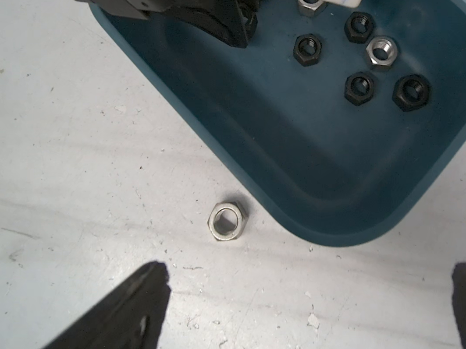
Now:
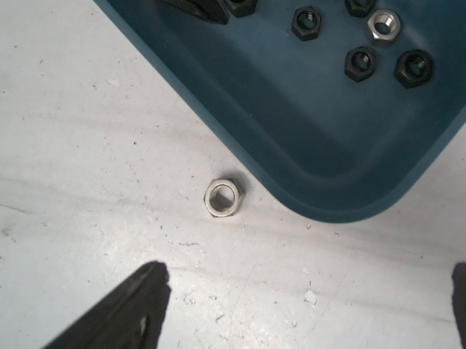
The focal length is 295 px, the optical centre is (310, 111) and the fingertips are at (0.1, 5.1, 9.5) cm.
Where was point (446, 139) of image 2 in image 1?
[443, 162]
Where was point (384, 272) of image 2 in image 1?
[386, 294]
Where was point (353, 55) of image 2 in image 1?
[352, 80]
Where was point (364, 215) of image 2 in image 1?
[365, 238]
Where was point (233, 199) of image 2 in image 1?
[236, 222]
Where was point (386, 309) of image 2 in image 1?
[389, 333]
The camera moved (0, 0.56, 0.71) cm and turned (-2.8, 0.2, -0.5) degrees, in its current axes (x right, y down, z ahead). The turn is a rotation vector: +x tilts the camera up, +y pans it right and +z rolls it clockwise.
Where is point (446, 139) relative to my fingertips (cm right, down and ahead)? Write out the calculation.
In image 1: (443, 162)
Lens distortion: small, but non-square pixels can throw off triangulation
Estimated depth ≈ 15.3 cm
Right of the camera = (x - centre x) * depth / focal length = (446 - 310) * 15.3 / 295 = 7.1 cm
Down from the camera = (y - centre y) * depth / focal length = (139 - 111) * 15.3 / 295 = 1.5 cm
Offset = (right, down, depth) - fingertips = (7.1, 1.5, 15.3) - (0.1, 5.1, 9.5) = (7.0, -3.6, 5.8) cm
Between the fingers? no
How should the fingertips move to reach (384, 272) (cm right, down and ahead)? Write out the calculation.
In image 1: (386, 294)
Lens distortion: small
Without the rotation = (386, 294) rotated by (2.8, -0.2, 0.5) degrees = (381, 275)
Parallax in x = 381 - 384 = -3 px, too small to triangulate
Estimated depth ≈ 20.2 cm
Right of the camera ≈ 5.1 cm
Down from the camera ≈ 10.3 cm
Offset = (right, down, depth) - fingertips = (5.1, 10.3, 20.2) - (0.1, 5.1, 9.5) = (5.0, 5.2, 10.7) cm
Between the fingers? no
